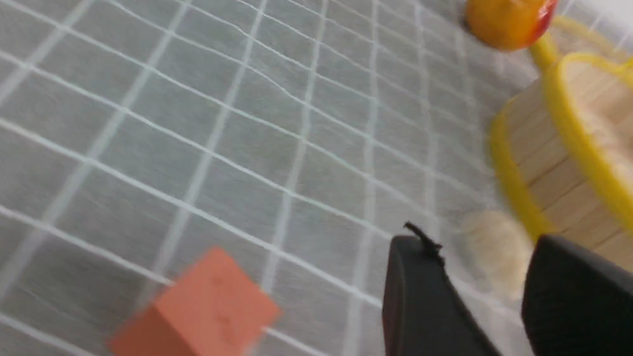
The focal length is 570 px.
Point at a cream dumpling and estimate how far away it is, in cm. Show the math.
Pixel: (495, 251)
Edge pixels: (478, 270), (528, 236)
Apparent span = √((528 − 478)² + (270 − 236)²) = 60 px
Actual span ≈ 3.5 cm
Depth = focal length × actual span / apparent span = 570 × 3.5 / 60 = 33.2 cm
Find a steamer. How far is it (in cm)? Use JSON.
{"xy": [560, 151], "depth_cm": 38.4}
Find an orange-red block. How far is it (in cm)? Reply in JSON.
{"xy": [199, 314], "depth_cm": 18.8}
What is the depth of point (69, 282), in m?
0.208
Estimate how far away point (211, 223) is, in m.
0.260
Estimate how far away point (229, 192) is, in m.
0.278
